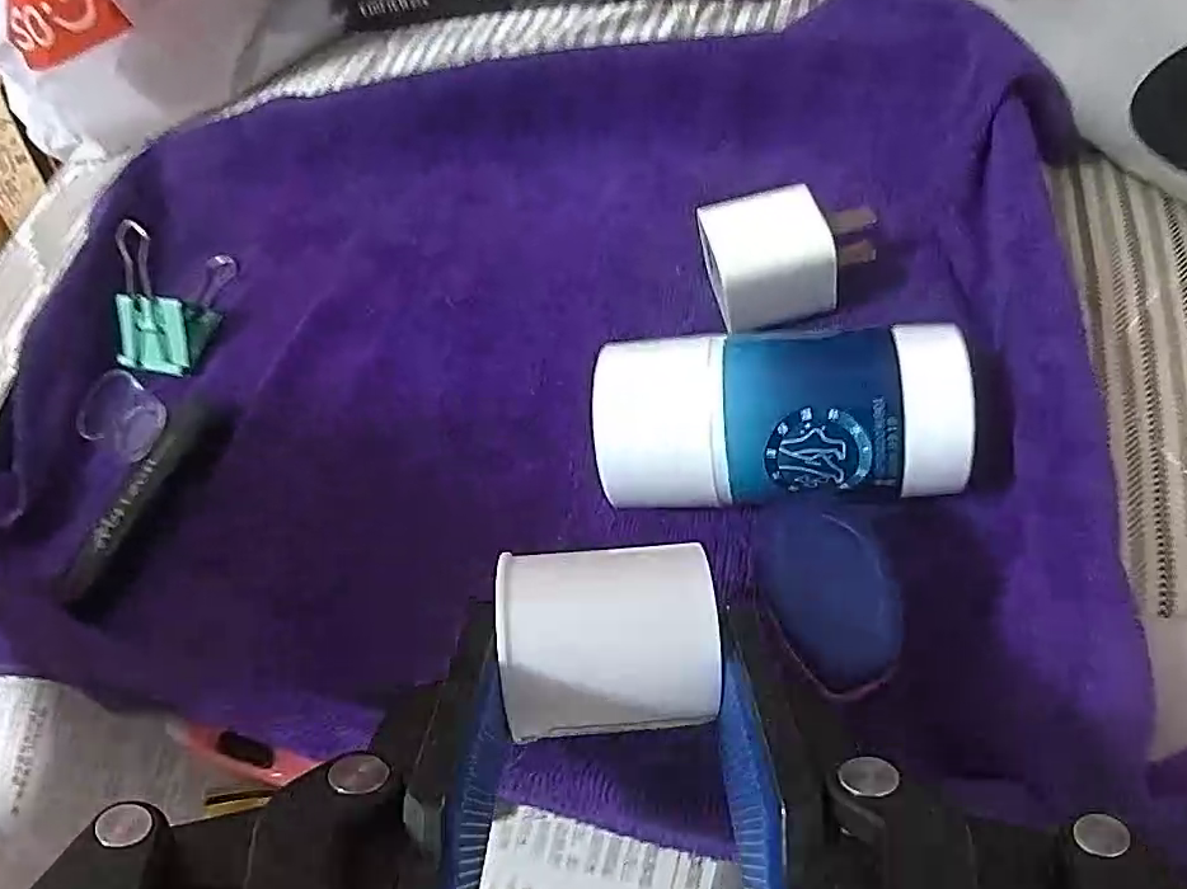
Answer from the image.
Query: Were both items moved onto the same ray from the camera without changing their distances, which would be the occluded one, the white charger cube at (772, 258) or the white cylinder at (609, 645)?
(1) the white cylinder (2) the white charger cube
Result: (2)
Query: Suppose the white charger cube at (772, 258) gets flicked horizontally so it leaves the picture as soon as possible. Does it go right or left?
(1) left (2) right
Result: (2)
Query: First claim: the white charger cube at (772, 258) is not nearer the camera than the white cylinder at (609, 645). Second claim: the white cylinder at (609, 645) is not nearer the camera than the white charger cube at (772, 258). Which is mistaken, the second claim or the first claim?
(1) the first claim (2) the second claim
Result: (2)
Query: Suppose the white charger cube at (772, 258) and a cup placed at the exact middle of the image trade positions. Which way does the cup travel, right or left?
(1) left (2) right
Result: (2)
